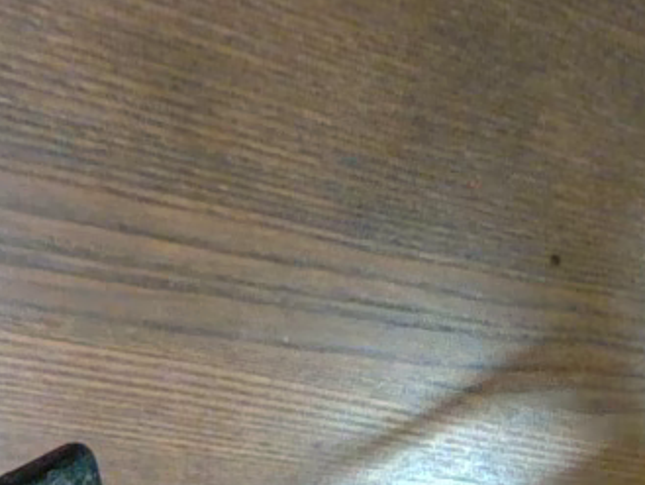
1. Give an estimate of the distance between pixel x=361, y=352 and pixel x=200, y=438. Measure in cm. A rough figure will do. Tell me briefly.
approx 4 centimeters
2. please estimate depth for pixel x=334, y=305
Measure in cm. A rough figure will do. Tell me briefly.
Estimated at 15 centimeters.
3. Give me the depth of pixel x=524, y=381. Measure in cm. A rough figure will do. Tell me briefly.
Roughly 17 centimeters.
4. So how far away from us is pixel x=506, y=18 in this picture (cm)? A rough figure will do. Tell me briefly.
It's about 14 centimeters away.
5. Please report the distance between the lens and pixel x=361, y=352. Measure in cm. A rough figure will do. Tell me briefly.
The depth is 16 centimeters.
